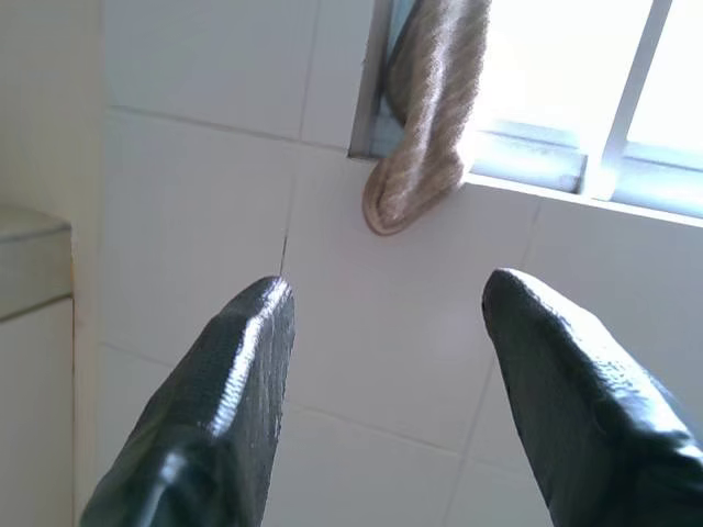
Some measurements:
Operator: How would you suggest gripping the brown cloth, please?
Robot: Pinch its hanging end gently.
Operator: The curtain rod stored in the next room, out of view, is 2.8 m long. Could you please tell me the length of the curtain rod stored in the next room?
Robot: The curtain rod is 2.8 m long.
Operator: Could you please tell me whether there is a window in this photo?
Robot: Yes, there is a window in the photo.
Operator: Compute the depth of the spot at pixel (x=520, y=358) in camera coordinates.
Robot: 8.2 cm
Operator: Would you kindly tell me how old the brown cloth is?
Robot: I'm sorry, but the photo can't show how old the cloth is.
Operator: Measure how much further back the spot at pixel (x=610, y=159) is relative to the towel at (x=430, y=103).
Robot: 6.7 cm
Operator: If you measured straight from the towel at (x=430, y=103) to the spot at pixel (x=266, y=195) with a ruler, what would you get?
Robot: 15.6 cm
